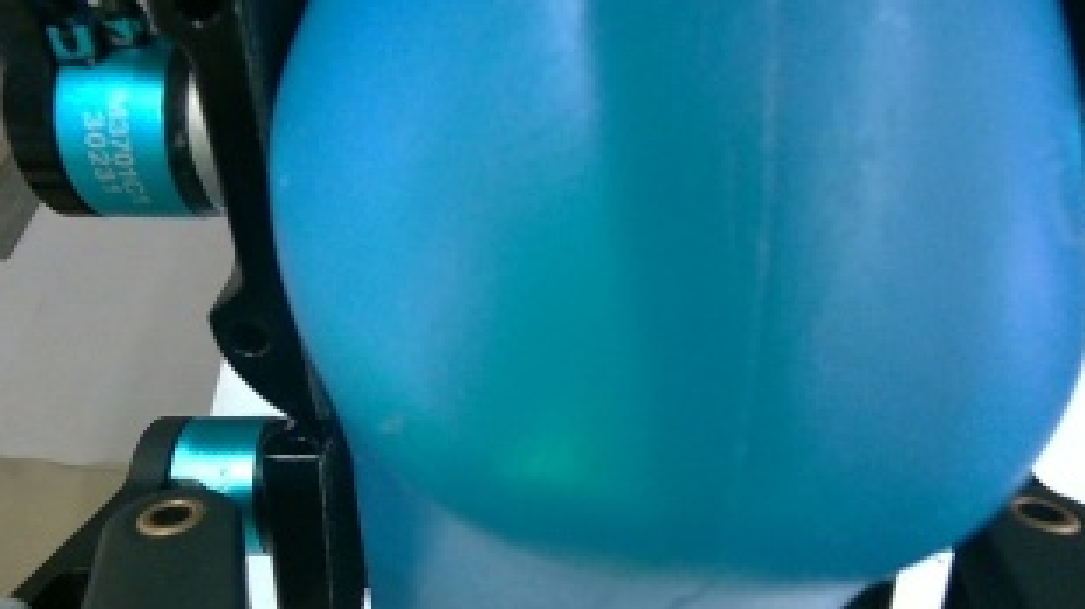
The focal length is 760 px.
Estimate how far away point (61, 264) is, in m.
1.412
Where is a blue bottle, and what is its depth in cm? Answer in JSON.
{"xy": [680, 148], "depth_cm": 4.4}
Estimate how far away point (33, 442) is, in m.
1.164
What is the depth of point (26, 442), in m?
1.164
